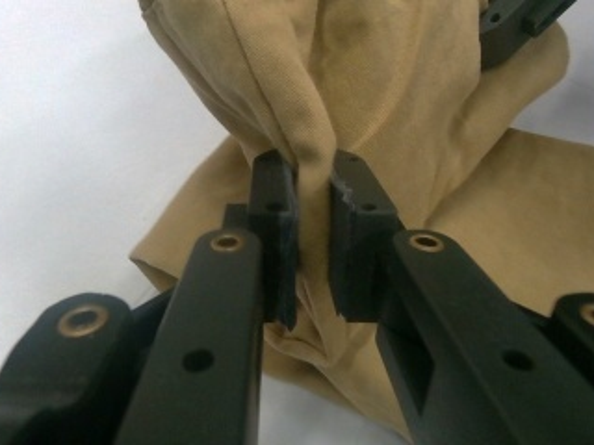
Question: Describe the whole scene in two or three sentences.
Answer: A black two-jaw gripper pinches a fold of tan cloth between its fingers. The cloth lies bunched and creased over a plain white surface. Part of another dark mechanical object touches the cloth at the top right.

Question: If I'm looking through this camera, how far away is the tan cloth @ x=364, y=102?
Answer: 10.5 cm.

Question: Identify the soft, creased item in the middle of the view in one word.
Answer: Cloth

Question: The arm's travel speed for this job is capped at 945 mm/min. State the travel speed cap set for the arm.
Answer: The arm's travel speed is capped at 945 mm/min.

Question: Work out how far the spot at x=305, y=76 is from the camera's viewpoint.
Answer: 9.0 cm.

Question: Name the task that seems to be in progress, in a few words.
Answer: Gripping and handling fabric

